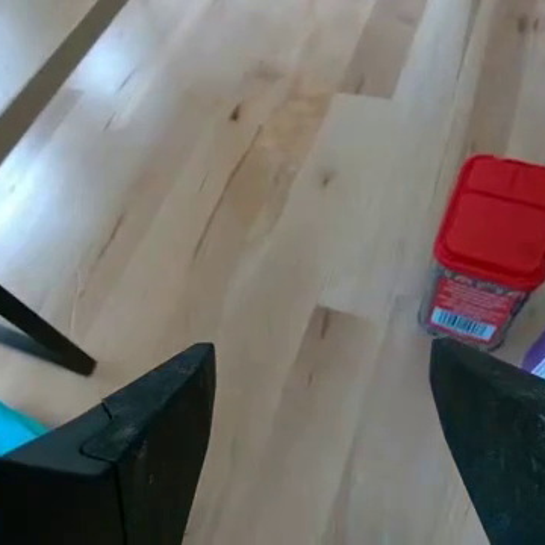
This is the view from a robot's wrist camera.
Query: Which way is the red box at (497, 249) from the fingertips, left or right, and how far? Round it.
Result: 8 cm right.
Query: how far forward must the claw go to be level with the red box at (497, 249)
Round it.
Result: 10 cm.
